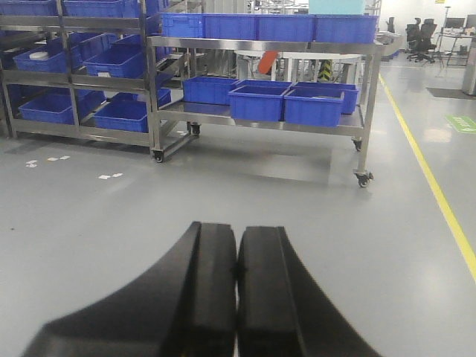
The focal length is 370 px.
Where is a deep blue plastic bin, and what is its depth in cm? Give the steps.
Pixel: (341, 29)
Edge pixels: (315, 29), (375, 29)
Span in pixels = 375 - 315 = 60 px
Real span: about 33.5 cm
Depth = focal length * real span / span in pixels = 370 * 33.5 / 60 = 206.6 cm
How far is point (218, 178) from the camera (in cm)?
250.9
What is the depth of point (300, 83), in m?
2.501
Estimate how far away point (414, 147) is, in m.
3.131
